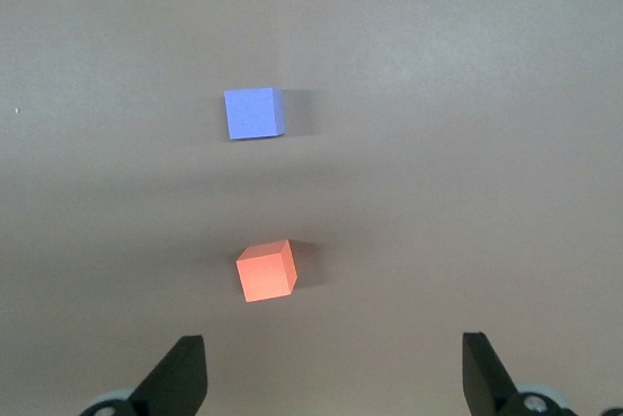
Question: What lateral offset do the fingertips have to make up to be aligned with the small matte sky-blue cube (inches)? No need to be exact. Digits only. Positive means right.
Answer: -5

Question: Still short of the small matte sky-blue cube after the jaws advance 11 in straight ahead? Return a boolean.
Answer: true

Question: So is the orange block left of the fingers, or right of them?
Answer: left

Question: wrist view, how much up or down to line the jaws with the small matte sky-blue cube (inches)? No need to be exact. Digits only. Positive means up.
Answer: 4

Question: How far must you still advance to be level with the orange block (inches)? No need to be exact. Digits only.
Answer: 16

